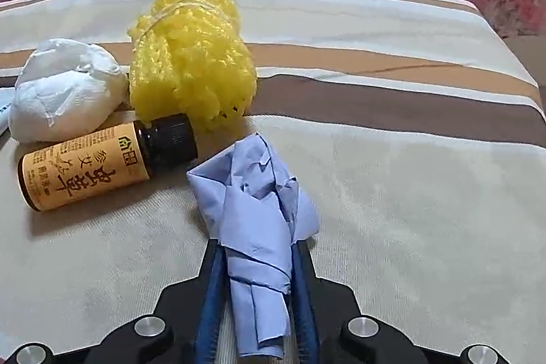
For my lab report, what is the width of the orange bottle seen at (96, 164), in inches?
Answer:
Looks like 0.9 inches.
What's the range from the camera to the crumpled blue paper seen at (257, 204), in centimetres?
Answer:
It's 11.8 centimetres away.
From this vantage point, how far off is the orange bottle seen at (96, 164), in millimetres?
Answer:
134 millimetres or so.
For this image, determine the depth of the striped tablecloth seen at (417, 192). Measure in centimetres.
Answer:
Estimated at 14.5 centimetres.
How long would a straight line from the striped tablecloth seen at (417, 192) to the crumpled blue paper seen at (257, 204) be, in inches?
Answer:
Straight line: 2.7 inches.
